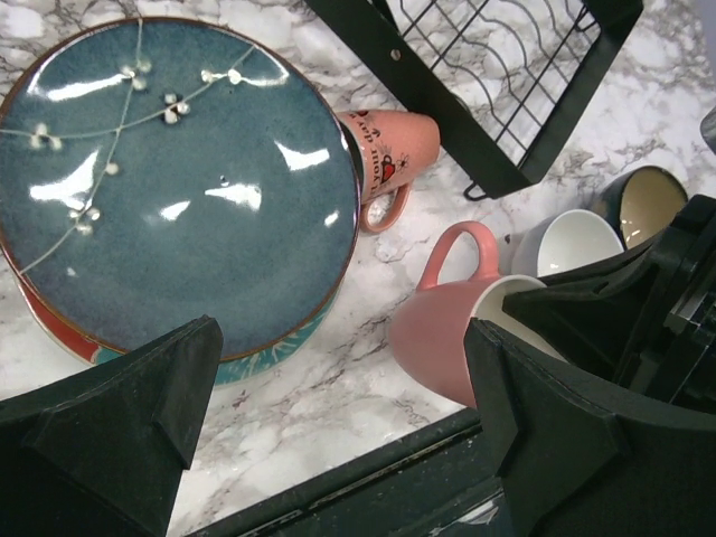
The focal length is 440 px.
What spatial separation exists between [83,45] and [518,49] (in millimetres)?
411

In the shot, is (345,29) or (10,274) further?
(345,29)

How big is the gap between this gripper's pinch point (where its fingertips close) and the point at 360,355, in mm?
219

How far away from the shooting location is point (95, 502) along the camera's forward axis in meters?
0.08

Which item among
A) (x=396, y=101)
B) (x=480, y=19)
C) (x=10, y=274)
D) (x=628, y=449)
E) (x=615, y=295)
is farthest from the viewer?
(x=480, y=19)

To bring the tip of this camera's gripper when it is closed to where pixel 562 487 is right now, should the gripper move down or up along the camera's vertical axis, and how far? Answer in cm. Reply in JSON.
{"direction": "down", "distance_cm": 2.2}

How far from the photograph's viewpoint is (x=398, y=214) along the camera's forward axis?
1.228 ft

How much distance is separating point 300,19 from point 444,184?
18.9cm

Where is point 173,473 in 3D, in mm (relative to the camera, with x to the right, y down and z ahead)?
(-50, 53, 116)

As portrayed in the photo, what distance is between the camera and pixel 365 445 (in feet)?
1.17

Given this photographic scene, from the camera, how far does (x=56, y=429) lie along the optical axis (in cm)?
7.2

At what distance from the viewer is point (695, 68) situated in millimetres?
608

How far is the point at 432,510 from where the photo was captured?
0.38 metres

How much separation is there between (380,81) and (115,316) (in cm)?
26.8

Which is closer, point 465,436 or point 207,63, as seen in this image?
point 207,63

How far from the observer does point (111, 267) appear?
0.26 m

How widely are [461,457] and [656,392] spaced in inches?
9.21

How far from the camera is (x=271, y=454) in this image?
0.33 meters

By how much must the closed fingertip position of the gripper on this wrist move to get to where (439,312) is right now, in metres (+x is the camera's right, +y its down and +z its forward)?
(0.053, 0.004, 0.114)

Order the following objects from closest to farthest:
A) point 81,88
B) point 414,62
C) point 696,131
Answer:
point 81,88 < point 414,62 < point 696,131

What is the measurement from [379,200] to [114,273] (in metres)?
0.21

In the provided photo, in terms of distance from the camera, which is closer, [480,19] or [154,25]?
[154,25]

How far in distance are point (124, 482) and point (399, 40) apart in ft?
1.05

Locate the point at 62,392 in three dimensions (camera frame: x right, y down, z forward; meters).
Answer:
(-0.057, 0.023, 0.083)

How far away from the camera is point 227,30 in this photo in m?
0.28

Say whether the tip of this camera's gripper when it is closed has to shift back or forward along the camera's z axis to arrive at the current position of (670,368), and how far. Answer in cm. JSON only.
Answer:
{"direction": "forward", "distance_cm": 3.4}

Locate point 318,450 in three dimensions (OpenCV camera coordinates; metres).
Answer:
(-0.034, 0.138, 0.341)
